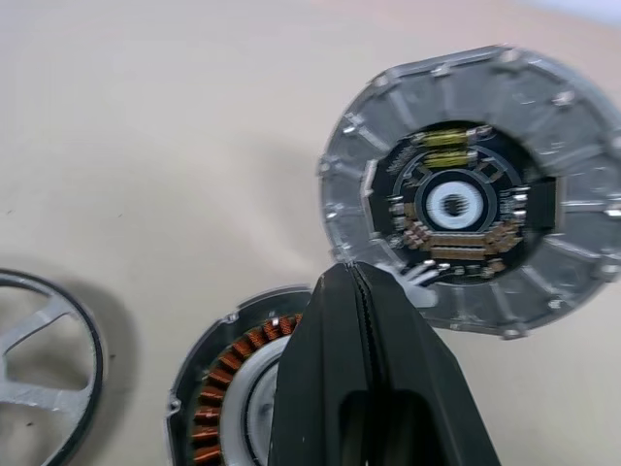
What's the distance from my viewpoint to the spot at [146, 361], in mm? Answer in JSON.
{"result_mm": 149}
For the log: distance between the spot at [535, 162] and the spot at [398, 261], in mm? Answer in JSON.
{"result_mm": 53}
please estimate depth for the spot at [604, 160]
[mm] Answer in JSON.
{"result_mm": 97}
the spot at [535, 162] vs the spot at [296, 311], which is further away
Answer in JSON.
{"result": "spot at [296, 311]"}
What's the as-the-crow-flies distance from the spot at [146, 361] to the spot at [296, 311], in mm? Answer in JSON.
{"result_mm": 62}
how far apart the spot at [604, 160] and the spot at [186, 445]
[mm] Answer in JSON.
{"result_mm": 139}
